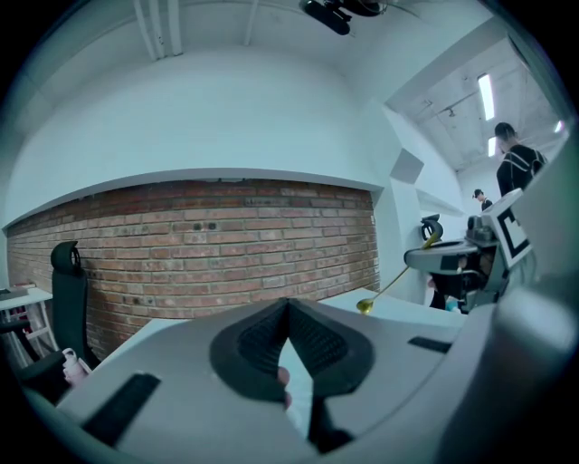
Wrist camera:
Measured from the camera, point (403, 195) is 80.1 cm away.
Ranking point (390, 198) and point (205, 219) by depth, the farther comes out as point (390, 198).
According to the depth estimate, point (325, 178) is 70.1 cm from the camera.
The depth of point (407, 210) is 79.4 cm.
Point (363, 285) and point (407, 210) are 62.0 cm apart.
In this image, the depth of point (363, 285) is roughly 83.0 cm.
